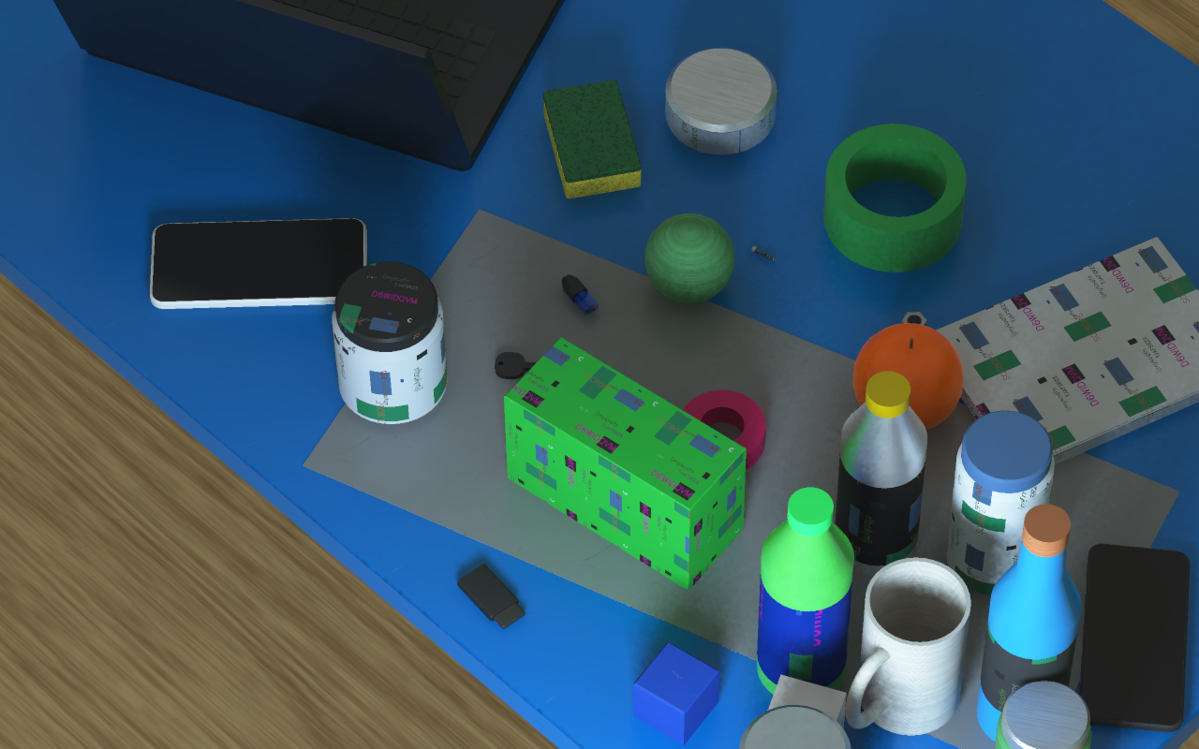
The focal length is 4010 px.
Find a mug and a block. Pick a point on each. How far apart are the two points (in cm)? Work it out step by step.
Mug: pixel (910, 648), depth ≈ 266.9 cm
Block: pixel (675, 693), depth ≈ 273.0 cm
Gap in the image plane ≈ 15.9 cm
Depth gap = 273.0 - 266.9 = 6.1 cm
Distance = √(gap in the image plane² + depth gap²) = √(15.9² + 6.1²) = 17.0 cm
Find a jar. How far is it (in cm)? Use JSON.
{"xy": [996, 494], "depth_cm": 272.6}
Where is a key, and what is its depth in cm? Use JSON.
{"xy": [511, 365], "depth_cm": 294.5}
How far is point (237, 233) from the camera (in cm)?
301.6
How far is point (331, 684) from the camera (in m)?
3.90
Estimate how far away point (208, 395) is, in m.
2.94
